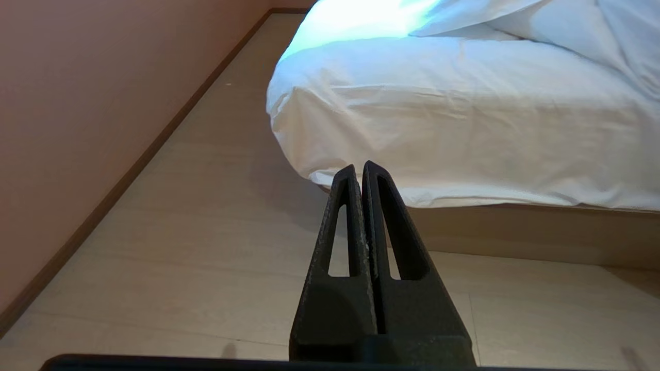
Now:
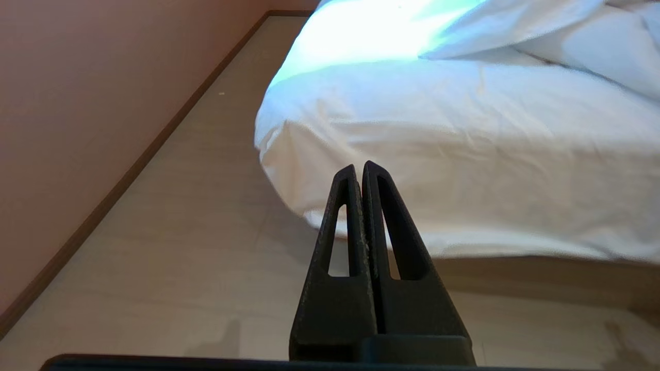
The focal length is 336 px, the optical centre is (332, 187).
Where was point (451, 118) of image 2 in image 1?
[435, 82]
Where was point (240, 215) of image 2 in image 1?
[249, 189]
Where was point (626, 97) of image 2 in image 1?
[581, 63]
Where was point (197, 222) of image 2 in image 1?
[209, 196]
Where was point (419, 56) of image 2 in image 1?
[409, 34]
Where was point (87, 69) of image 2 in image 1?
[108, 56]
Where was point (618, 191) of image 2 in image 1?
[577, 144]
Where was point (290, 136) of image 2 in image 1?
[298, 100]
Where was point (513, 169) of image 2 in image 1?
[488, 126]
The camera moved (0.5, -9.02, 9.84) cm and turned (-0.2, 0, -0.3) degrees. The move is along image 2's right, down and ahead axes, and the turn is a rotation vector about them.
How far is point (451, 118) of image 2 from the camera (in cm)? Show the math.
Match in image 1: (435, 82)
Lens distortion: small
Without the rotation = (435, 82) rotated by (0.2, 0, 0.3) degrees = (436, 81)
Disparity in y = 81 - 118 = -37 px
Pixels from centre = 81 - 187 = -106 px
Depth = (focal length * move down - pixels from centre * move ahead) / disparity = (336 * (-9.02) - (-106) * 9.84) / (-37) = (-3030.72 - (-1043.04)) / (-37) = -1987.68 / (-37) = 53.7 cm
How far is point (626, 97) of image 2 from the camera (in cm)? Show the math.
Match in image 1: (581, 63)
Lens distortion: small
Without the rotation = (581, 63) rotated by (0.2, 0, 0.3) degrees = (582, 63)
Disparity in x = 582 - 626 = -44 px
Pixels from centre = 582 - 332 = 250 px
Depth = (focal length * move right - pixels from centre * move ahead) / disparity = (336 * 0.5 - 250 * 9.84) / (-44) = (168 - 2460) / (-44) = -2292 / (-44) = 52.1 cm
